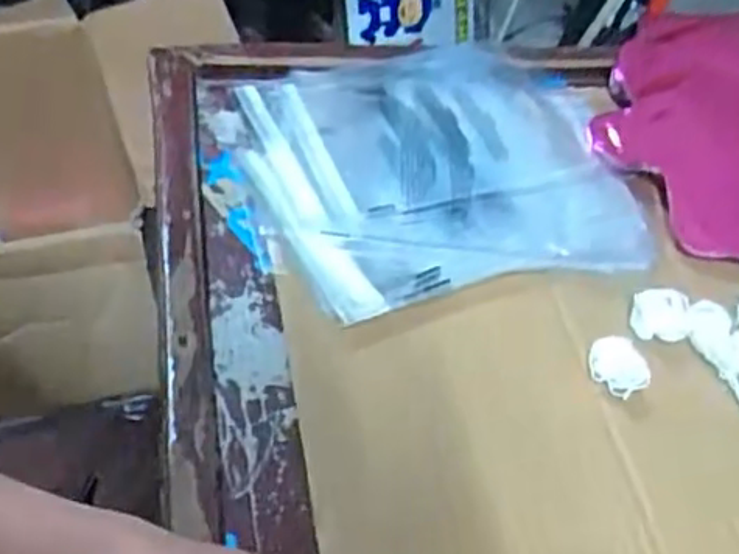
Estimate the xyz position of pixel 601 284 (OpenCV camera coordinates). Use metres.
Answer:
(0.121, 0.004, 0.464)

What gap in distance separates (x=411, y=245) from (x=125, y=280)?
0.299 meters

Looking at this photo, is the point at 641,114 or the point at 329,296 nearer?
the point at 329,296

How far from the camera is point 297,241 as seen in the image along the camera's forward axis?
17.76 inches

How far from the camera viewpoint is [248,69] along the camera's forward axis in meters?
0.541

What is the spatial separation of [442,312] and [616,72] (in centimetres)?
24.1

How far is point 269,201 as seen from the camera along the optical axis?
18.53 inches

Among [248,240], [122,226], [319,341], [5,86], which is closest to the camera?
[319,341]

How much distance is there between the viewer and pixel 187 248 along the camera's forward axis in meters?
0.440

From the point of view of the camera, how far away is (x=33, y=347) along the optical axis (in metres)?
0.669

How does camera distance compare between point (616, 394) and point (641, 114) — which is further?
point (641, 114)

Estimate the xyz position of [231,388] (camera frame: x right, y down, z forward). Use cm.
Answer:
(-6.3, 5.0, 40.5)

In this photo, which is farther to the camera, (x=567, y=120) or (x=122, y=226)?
(x=122, y=226)

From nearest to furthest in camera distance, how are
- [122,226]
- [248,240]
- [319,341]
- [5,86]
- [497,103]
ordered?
[319,341] < [248,240] < [497,103] < [122,226] < [5,86]

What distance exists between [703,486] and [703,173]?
8.19 inches

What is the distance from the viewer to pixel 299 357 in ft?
1.362

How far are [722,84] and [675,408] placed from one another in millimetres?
251

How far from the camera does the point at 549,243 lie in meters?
0.471

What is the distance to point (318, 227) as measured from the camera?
45.3 centimetres

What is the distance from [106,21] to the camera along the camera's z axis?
2.607 feet

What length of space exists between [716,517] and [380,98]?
0.295 meters

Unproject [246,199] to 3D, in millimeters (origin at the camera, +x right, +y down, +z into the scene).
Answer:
(-65, -41, 475)

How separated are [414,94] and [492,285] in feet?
0.499
